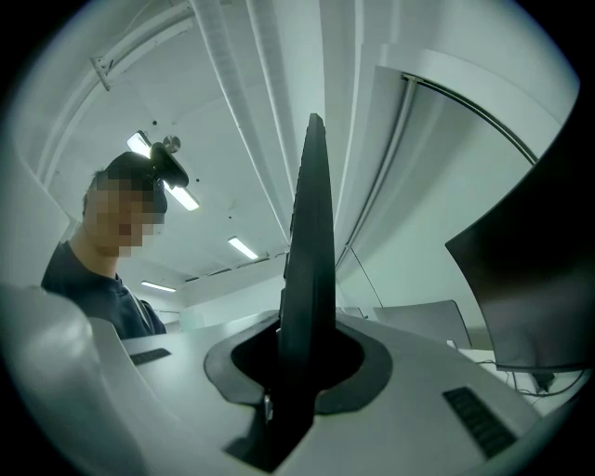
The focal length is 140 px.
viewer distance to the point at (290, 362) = 54 millimeters.
